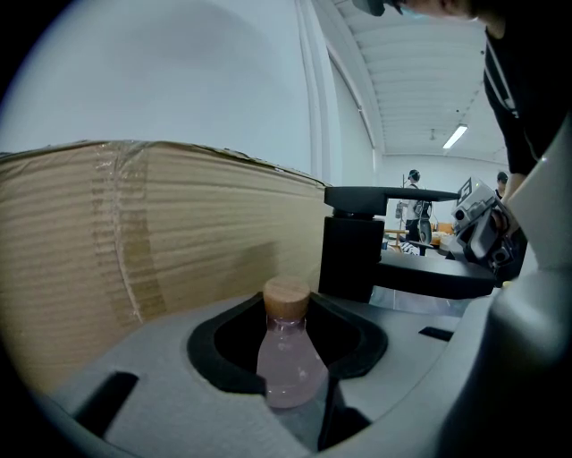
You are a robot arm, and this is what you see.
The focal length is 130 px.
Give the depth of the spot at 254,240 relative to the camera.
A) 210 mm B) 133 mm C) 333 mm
B)

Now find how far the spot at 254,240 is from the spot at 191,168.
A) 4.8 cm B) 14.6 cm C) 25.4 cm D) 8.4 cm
D)

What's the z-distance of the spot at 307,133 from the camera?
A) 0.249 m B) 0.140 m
A)

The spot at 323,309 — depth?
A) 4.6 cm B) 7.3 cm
B)

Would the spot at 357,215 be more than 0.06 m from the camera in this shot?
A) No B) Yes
B)

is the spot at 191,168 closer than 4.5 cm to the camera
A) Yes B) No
B)

